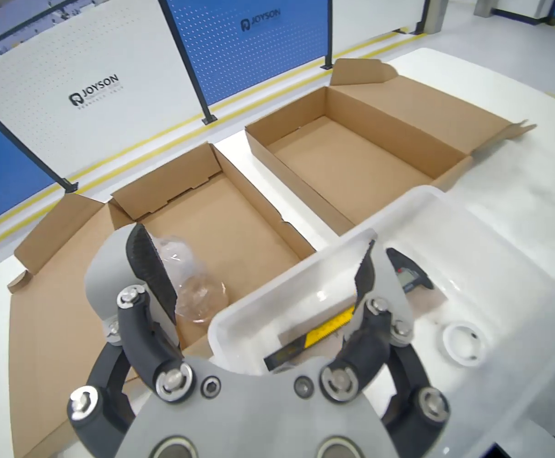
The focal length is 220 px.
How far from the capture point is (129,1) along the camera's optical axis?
1.326m

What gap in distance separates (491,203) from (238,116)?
2.236 meters

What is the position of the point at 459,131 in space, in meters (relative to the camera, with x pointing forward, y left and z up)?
(0.371, -0.309, 0.165)

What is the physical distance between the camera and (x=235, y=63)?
6.538 ft

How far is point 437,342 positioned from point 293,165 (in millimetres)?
361

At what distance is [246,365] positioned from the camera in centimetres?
26.2

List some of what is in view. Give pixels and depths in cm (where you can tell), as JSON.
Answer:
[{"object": "white ring", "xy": [461, 343]}, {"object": "caliper", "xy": [328, 331], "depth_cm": 26.7}, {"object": "clear bag", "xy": [192, 282]}, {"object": "clear bin", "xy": [427, 190]}]

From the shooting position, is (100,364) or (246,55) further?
(246,55)

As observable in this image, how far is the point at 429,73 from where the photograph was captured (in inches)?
22.94

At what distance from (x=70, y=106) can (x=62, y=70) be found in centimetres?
25.3

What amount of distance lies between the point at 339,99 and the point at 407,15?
3.521 m

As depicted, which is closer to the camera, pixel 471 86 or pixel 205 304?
pixel 205 304

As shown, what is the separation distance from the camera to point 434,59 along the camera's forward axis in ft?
2.046

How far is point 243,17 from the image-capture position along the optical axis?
1757 millimetres

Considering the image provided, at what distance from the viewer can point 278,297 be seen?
243 millimetres

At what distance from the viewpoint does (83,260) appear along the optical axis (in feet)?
1.062

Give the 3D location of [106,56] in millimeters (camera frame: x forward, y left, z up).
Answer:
(1460, 1263, 1281)

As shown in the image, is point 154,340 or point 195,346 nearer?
point 154,340
